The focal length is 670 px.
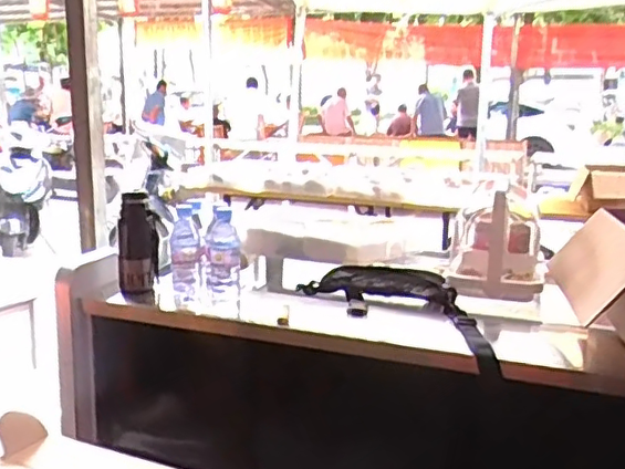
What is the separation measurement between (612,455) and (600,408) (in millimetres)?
119

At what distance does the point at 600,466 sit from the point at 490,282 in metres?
0.374

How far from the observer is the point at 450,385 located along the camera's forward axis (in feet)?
4.261

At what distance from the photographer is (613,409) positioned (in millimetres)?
1025

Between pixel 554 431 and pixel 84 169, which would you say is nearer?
pixel 554 431

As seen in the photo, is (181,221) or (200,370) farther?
(200,370)

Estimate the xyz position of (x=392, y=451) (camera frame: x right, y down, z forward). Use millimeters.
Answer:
(182, 497, 1523)

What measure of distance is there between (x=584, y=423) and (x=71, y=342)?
97.6 cm

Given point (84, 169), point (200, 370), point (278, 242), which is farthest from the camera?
point (84, 169)

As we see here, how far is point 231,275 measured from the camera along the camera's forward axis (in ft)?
4.289

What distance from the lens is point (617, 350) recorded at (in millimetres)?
1095

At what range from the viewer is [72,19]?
2609mm

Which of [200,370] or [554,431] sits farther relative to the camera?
[200,370]

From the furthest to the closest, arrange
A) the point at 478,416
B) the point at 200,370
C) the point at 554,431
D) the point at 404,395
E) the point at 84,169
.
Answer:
the point at 84,169, the point at 200,370, the point at 404,395, the point at 478,416, the point at 554,431

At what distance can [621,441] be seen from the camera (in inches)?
41.97

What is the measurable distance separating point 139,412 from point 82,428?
76.3 cm

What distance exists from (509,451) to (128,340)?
125.9 cm

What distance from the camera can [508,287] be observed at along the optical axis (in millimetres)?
1313

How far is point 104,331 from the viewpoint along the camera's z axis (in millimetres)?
2102

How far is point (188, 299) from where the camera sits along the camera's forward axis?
51.36 inches

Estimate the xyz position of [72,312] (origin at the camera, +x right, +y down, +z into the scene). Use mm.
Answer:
(-485, 158, 1348)

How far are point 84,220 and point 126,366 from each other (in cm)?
85.7

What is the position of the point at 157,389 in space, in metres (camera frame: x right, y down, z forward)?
(-0.481, 0.483, 2.072)
